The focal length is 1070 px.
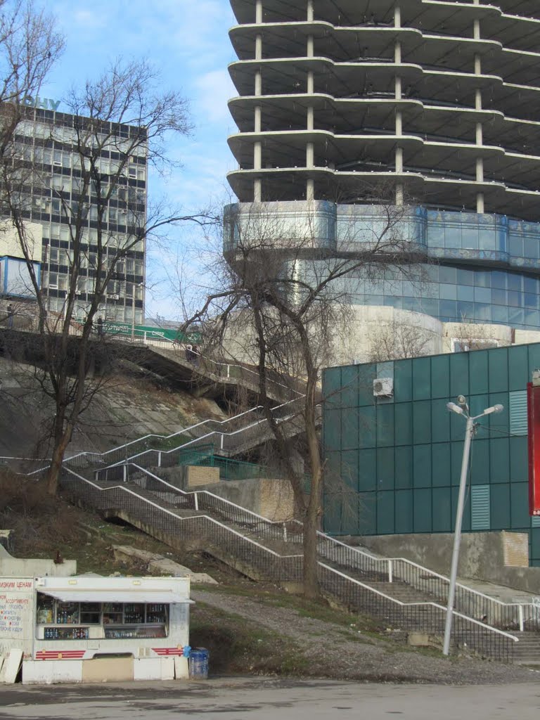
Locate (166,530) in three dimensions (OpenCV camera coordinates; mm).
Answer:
(-3298, 5459, 34406)

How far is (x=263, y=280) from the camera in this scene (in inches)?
1180

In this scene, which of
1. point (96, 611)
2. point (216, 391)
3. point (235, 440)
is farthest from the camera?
point (216, 391)

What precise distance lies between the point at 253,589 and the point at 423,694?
1063 cm

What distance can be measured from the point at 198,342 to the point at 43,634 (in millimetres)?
11272

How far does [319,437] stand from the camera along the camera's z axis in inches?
1709

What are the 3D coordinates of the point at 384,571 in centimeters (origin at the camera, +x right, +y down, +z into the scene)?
(363, 670, 3397)

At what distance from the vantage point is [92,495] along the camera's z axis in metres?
37.8

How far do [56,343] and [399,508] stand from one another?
1410 centimetres

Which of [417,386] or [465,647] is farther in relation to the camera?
[417,386]

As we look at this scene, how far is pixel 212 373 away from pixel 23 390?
18770 millimetres

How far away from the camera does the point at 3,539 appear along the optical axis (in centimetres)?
3014

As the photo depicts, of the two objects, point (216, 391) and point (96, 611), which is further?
point (216, 391)

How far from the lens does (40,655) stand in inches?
839

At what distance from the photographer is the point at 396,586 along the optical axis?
107ft

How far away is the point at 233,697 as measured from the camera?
19.0 m

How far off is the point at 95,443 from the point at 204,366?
20.2 metres

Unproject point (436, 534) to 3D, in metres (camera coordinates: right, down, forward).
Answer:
(5.90, 6.20, 38.16)

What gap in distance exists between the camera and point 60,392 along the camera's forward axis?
37.2m

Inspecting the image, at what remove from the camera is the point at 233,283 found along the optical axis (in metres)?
30.6

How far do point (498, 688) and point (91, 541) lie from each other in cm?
1601

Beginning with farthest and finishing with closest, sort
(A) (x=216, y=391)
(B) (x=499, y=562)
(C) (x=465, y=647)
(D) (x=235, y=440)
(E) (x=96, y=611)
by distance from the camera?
1. (A) (x=216, y=391)
2. (D) (x=235, y=440)
3. (B) (x=499, y=562)
4. (C) (x=465, y=647)
5. (E) (x=96, y=611)
